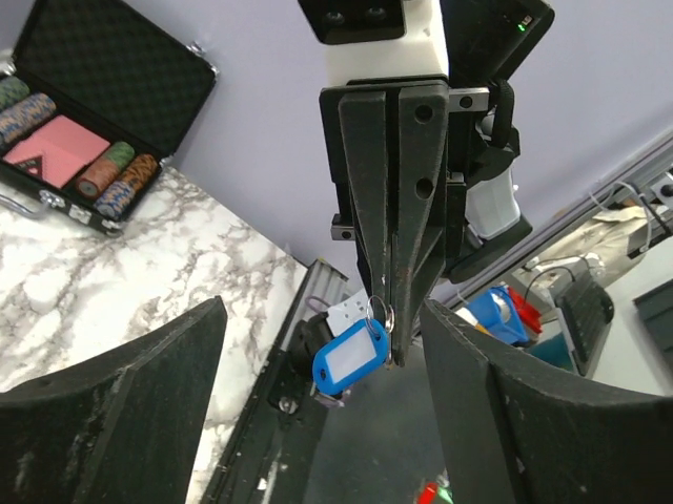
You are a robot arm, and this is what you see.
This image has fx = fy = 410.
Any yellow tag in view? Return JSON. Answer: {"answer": false}
depth from camera for the small blue tag
[mm] Roughly is fine. Return JSON. Answer: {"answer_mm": 182}
